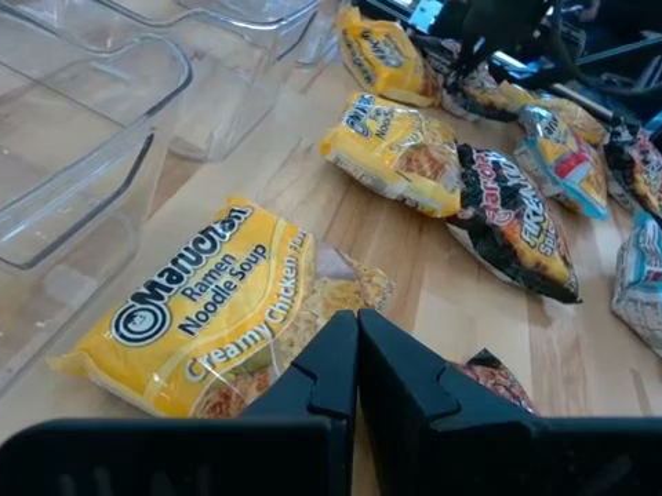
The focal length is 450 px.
The TCP reaches the yellow creamy chicken packet @ (188, 350) after a tool-frame translation of 61 mm left, 44 mm down and 61 mm forward.
